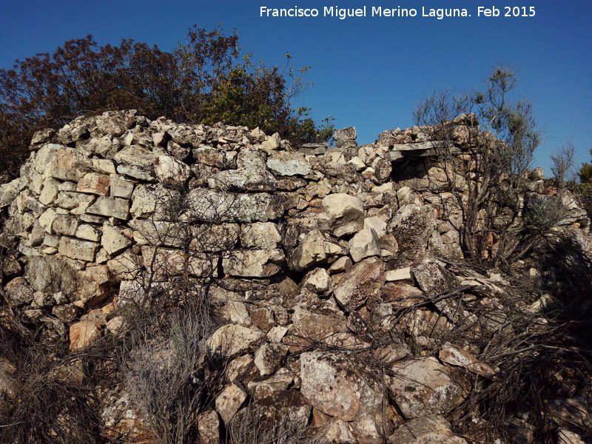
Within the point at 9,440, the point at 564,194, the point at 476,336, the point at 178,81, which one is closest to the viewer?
the point at 9,440

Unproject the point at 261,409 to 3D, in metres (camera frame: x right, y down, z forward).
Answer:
(-0.34, 1.86, 3.81)

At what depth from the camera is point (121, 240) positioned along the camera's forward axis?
5641mm

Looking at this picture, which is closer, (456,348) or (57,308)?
(456,348)

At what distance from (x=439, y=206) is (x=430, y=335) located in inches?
125

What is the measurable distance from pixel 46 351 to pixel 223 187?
314cm

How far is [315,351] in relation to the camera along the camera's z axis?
4270 mm

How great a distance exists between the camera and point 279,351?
448 centimetres

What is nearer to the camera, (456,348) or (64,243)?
(456,348)

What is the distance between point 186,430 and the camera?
3.64 metres

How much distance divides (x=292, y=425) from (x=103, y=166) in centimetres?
465

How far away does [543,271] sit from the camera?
6.50 m

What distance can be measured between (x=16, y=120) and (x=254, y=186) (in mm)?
8923

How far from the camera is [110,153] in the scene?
607 centimetres

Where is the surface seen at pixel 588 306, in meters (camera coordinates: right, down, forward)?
(4.15, 1.20, 5.45)

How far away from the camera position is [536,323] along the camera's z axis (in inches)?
193

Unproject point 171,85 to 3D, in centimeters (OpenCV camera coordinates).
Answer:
(-364, -398, 1122)

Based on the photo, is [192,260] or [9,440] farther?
[192,260]

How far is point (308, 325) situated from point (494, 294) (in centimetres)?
263

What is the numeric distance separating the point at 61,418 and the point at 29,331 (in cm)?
146

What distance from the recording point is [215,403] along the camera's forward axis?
12.9 ft

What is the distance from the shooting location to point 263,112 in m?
10.4

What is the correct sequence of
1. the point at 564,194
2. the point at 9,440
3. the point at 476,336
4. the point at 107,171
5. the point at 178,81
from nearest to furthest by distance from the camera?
the point at 9,440
the point at 476,336
the point at 107,171
the point at 564,194
the point at 178,81
